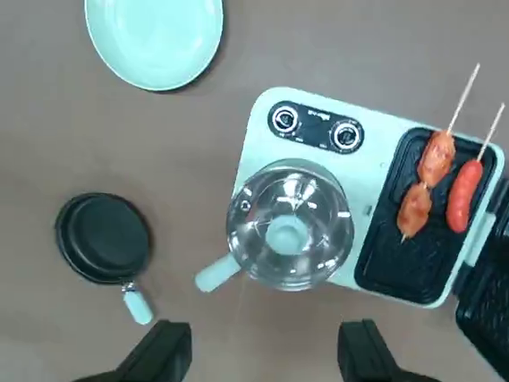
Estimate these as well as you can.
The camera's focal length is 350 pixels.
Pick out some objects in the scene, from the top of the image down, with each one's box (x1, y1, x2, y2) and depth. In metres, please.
- mint green plate: [85, 0, 223, 91], 0.510 m
- meat skewer: [397, 64, 480, 242], 0.454 m
- meat skewer: [446, 103, 505, 233], 0.464 m
- pot with glass lid: [195, 158, 354, 292], 0.397 m
- small black frying pan: [55, 193, 153, 325], 0.606 m

